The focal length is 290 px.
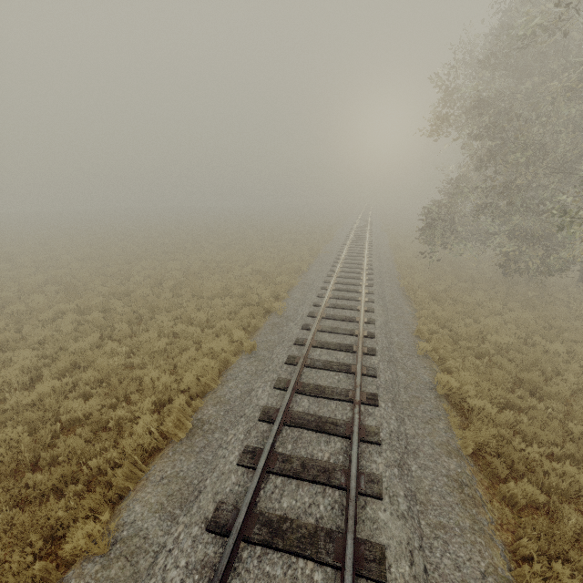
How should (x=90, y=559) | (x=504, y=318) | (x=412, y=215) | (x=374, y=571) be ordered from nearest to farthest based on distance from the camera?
(x=374, y=571), (x=90, y=559), (x=504, y=318), (x=412, y=215)

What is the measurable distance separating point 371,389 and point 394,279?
1037cm

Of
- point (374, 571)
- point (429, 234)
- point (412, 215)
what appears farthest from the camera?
point (412, 215)

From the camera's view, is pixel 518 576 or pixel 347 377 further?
pixel 347 377

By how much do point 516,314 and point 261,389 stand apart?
11.5 metres

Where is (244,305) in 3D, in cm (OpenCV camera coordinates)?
(-214, 65, 1333)

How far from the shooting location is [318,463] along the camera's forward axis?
5191 mm

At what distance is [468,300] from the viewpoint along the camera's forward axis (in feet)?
44.3

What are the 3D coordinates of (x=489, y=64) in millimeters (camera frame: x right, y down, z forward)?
(8225, -9435, 12102)

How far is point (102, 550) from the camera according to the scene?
160 inches

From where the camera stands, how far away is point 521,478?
5703 mm

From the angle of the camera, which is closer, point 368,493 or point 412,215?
point 368,493

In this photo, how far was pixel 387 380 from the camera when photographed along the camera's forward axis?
7.57 metres

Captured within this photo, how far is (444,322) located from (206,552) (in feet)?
36.7

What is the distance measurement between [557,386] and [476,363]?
6.31 feet

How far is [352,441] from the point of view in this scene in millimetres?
5434

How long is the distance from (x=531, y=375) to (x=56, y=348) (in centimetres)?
1442

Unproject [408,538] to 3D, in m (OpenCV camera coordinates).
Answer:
(1.68, 3.55, 4.19)

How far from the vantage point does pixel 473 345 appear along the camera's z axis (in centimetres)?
999

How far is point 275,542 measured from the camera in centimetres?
403

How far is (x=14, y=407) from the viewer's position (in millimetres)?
6980

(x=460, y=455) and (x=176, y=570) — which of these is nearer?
(x=176, y=570)
